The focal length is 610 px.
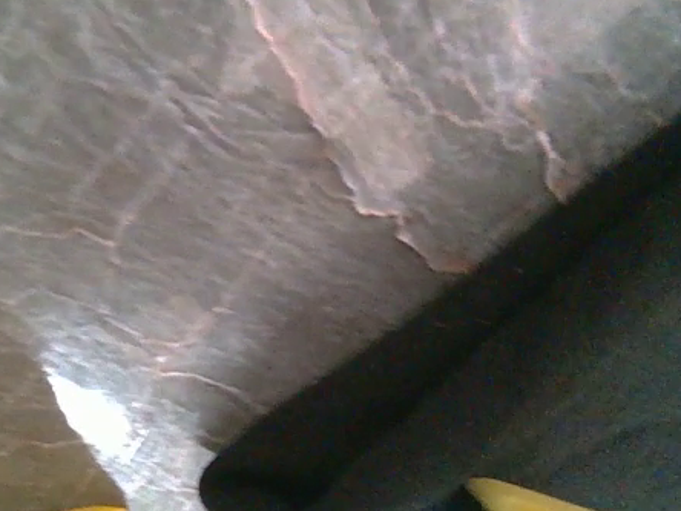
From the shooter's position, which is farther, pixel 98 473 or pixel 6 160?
pixel 98 473

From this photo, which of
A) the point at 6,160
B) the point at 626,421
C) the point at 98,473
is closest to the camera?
the point at 6,160

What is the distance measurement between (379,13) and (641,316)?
2.16 inches

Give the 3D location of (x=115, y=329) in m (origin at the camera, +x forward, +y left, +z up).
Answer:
(0.069, 0.027, -0.009)

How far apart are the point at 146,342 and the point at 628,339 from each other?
0.066 m

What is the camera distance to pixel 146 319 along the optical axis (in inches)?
2.76

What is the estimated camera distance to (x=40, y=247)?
0.200 feet

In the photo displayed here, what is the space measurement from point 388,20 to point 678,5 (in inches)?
1.50

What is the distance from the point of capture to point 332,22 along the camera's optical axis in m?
0.062

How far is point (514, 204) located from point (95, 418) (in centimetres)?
6.2

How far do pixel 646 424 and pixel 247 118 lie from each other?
8.7cm

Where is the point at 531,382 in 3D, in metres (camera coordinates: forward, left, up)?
(0.087, -0.027, -0.018)

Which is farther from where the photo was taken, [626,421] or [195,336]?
[626,421]

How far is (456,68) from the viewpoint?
0.070 metres

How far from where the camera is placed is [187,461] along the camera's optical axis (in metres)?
0.084

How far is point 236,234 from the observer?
6.9 cm

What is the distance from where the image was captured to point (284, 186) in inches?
2.71

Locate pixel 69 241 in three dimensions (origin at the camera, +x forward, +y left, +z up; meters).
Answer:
(0.062, 0.029, 0.002)

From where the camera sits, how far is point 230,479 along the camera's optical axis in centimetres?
8.8

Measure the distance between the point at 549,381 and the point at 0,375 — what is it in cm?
7.2

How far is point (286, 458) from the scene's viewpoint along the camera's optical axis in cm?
9.2

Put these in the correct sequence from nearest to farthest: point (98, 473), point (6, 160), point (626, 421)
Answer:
point (6, 160) → point (98, 473) → point (626, 421)

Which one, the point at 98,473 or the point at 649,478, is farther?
the point at 649,478
